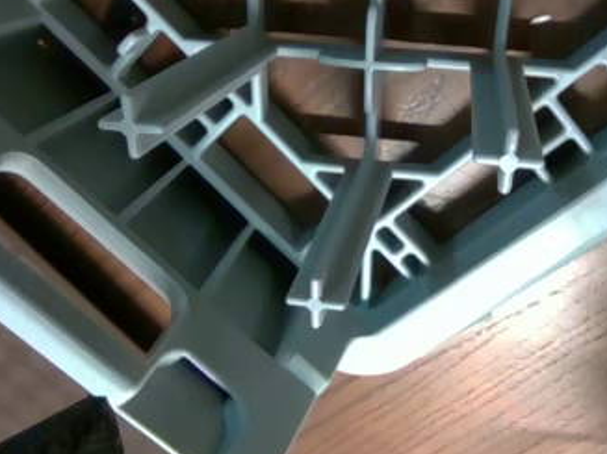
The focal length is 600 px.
> Estimate the camera's range to the spot at (x=281, y=399). I need it in cm.
18.2
> Looking at this photo, what's the depth of the spot at (x=593, y=54)? I need it in cm.
16.5
> How far does the spot at (x=498, y=427) lie from the point of view of this shot? I need it in cm.
26.1
> Distance from the spot at (x=80, y=277) to the spot at (x=281, y=399)? I need it in cm.
12.9
